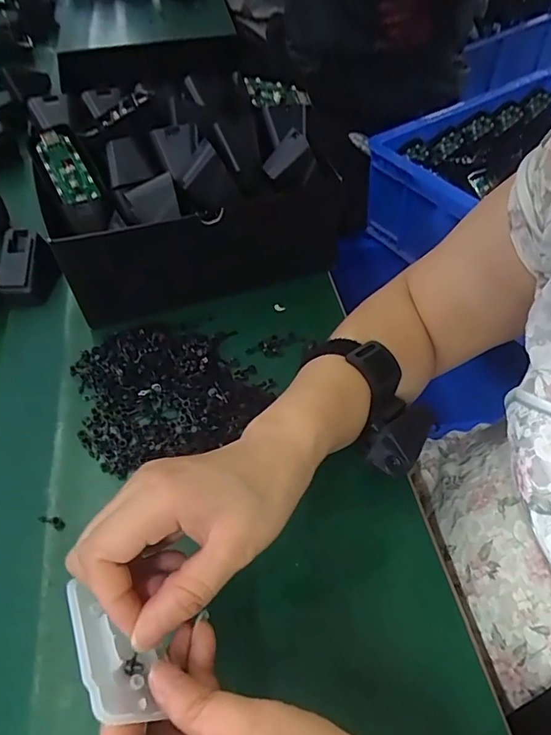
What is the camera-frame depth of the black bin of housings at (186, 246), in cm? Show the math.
Opposite edges: (51, 249), (337, 238)
True size across the line of sight ≈ 27.0 cm
Apparent size = √((337 − 51)² + (249 − 238)²) = 286 px
Focal length ≈ 490 px
Depth = focal length × true size / apparent size = 490 × 27.0 / 286 = 46.3 cm
